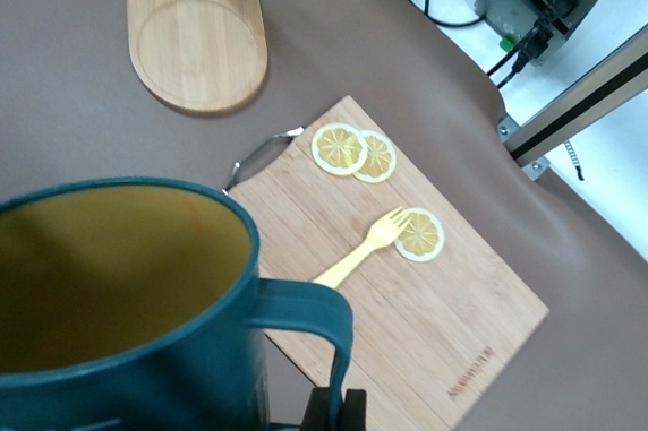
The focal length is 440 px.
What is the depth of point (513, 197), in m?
0.511
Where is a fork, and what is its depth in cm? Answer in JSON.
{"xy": [365, 251], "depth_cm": 44.8}
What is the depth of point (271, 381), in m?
0.427
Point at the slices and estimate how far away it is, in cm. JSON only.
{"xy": [341, 147], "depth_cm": 46.0}
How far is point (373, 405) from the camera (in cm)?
43.2
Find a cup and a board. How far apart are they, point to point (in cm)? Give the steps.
Cup: pixel (126, 338), depth ≈ 15.7 cm
Board: pixel (454, 318), depth ≈ 46.7 cm
Difference in the image plane ≈ 18.3 cm
Depth difference = 46.7 − 15.7 = 31.0 cm
Distance = √(difference in the image plane² + depth difference²) = √(18.3² + 31.0²) = 36.0 cm
